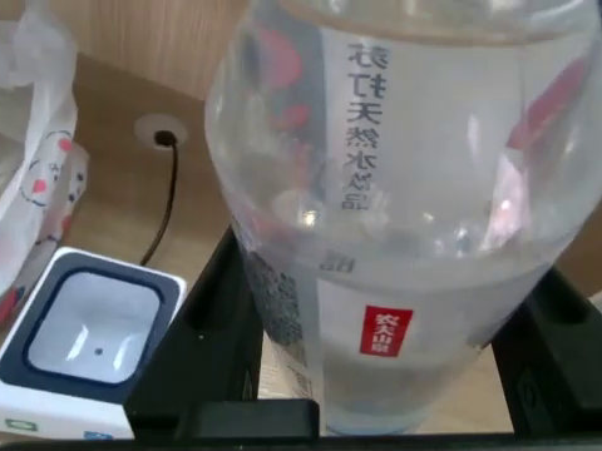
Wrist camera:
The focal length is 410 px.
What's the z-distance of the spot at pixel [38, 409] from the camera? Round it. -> The depth is 0.26 m.
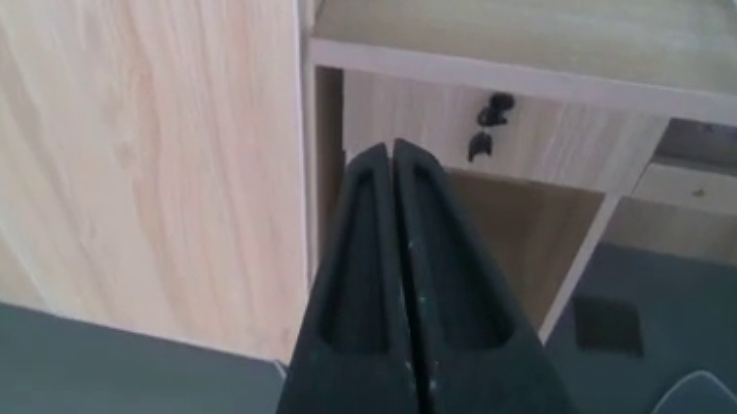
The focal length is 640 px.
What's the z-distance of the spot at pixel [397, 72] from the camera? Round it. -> The depth is 0.49 m.
